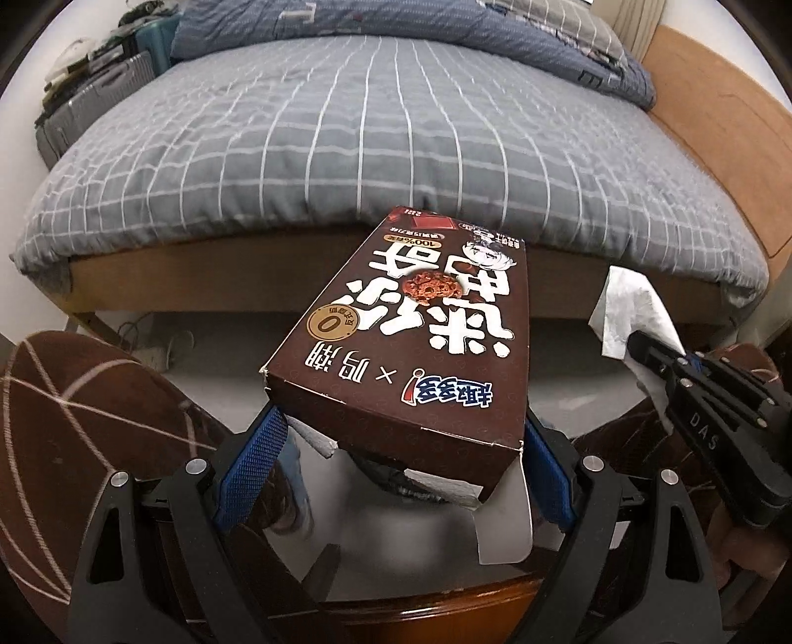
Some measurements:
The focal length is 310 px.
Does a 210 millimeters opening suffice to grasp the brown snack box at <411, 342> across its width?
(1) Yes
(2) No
(1) Yes
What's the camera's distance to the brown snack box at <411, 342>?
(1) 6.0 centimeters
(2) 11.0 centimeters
(2) 11.0 centimeters
